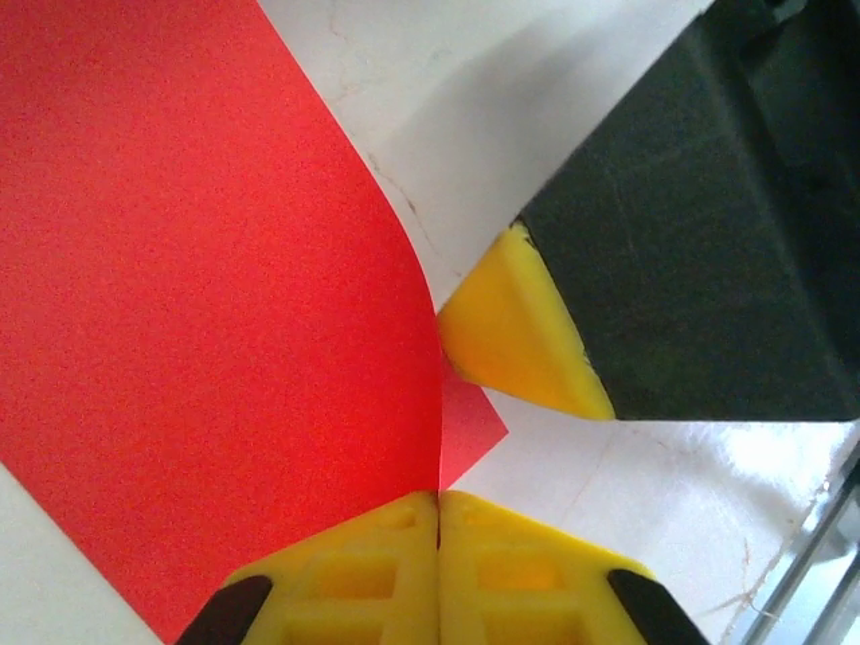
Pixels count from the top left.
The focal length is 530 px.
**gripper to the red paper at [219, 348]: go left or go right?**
left

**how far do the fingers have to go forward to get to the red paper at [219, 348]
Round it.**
0.04 m

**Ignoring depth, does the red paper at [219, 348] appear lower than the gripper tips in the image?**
no

